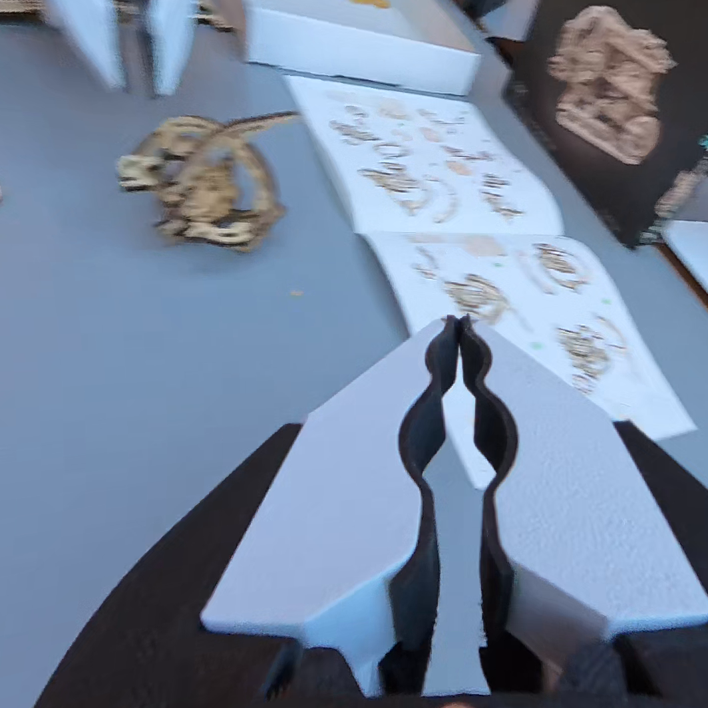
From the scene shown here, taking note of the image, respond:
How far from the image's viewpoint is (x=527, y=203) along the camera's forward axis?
33.3 centimetres

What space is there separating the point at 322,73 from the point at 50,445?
30.7 centimetres

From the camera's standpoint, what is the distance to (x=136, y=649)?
0.221 ft

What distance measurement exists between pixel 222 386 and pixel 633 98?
0.309 meters

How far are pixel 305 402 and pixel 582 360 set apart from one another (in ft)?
0.476

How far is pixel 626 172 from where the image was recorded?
335mm

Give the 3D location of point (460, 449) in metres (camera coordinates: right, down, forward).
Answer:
(0.047, 0.040, 0.217)

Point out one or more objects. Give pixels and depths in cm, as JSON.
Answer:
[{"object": "sub-assembly", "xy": [205, 183], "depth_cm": 24.0}, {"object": "black box", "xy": [644, 100], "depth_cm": 31.3}]

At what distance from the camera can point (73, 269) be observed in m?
0.237

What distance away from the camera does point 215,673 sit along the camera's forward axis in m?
0.063

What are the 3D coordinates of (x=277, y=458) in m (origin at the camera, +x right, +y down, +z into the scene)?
(-0.011, 0.017, 0.093)

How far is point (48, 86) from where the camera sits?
0.307m

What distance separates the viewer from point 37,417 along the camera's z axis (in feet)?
0.643

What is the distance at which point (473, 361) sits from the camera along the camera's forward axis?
11.8 centimetres
